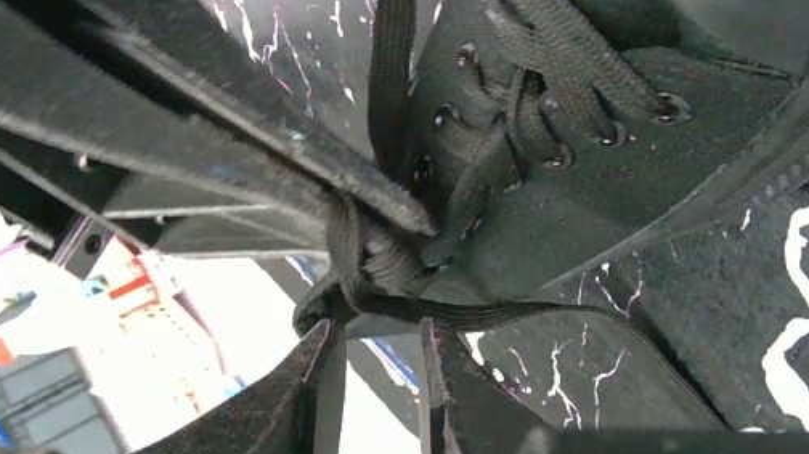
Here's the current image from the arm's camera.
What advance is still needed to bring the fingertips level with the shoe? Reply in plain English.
Approximately 0.8 inches.
